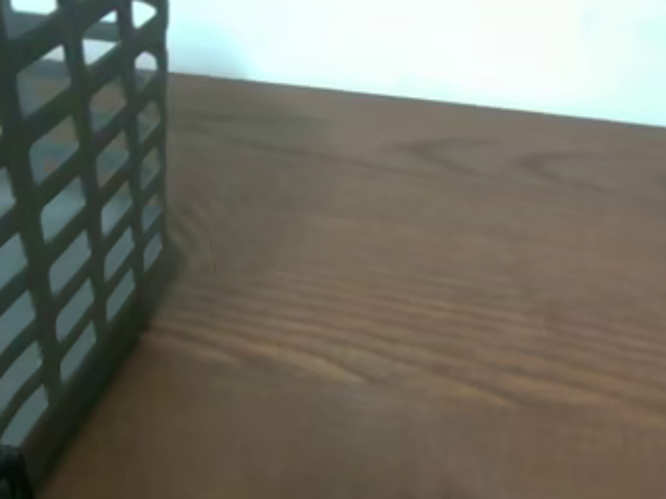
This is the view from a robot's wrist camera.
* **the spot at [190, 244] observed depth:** 41 centimeters.
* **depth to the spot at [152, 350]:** 34 centimeters.
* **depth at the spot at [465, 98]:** 60 centimeters.
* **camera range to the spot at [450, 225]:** 44 centimeters.
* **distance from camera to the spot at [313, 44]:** 60 centimeters.
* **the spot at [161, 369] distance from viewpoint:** 33 centimeters.
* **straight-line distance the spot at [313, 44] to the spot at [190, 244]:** 27 centimeters.
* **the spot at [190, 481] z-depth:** 28 centimeters.
